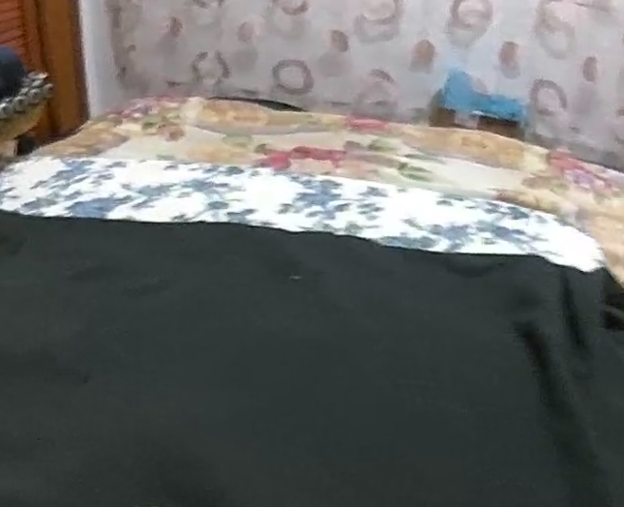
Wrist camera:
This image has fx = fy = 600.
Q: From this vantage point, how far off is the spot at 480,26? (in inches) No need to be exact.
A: about 77 inches
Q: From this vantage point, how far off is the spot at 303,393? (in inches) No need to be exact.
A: about 9 inches
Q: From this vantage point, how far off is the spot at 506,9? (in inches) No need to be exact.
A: about 75 inches
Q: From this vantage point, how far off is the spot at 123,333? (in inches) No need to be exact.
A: about 10 inches
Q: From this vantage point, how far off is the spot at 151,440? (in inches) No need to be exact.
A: about 8 inches
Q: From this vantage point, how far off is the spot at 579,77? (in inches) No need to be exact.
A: about 75 inches
